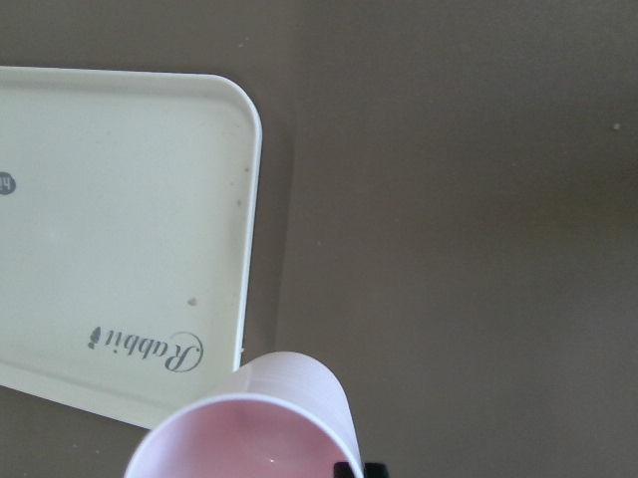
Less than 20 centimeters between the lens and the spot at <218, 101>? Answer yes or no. no
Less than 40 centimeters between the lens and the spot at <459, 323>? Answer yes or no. yes
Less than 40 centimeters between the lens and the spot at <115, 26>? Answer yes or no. yes
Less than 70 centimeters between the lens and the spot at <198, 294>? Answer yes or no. yes
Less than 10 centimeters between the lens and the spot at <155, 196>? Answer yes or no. no
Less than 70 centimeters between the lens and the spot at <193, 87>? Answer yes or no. yes
